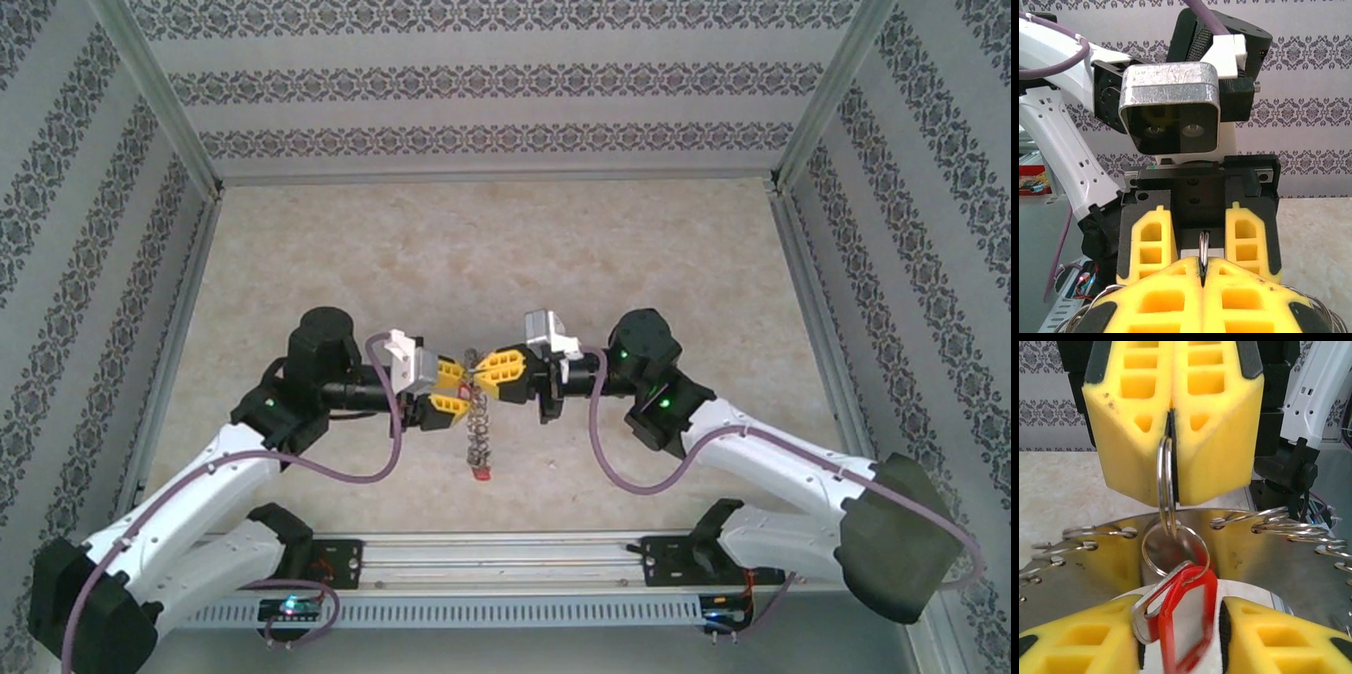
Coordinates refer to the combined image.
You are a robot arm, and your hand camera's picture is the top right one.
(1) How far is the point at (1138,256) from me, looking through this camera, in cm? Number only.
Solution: 13.0
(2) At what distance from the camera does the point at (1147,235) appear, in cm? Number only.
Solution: 14.1
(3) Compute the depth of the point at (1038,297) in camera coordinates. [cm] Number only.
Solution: 44.6
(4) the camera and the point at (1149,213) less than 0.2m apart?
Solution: Yep.
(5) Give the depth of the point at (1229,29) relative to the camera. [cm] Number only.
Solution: 17.8
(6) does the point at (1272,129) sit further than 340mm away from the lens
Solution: Yep.
